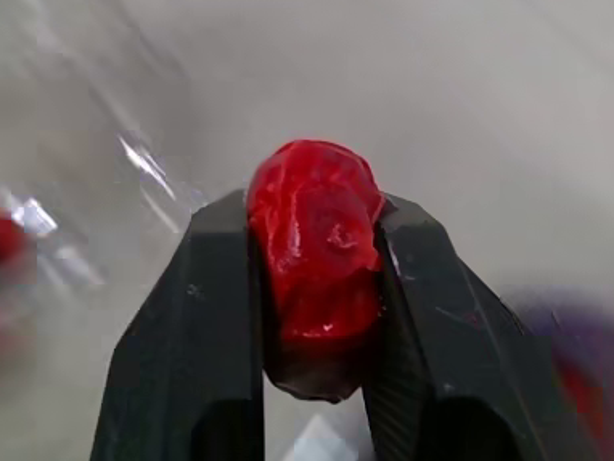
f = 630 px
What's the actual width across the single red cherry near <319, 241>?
1.3 centimeters
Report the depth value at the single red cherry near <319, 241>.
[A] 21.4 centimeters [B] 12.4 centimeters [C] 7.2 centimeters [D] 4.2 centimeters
C
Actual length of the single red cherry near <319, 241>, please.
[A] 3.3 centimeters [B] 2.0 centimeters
A
